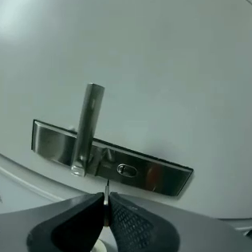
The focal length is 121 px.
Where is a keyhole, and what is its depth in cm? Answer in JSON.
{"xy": [126, 169], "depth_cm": 21.6}
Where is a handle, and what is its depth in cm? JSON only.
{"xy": [88, 123], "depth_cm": 14.3}
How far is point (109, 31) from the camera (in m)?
0.165
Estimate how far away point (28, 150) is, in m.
0.247
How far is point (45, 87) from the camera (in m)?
0.204
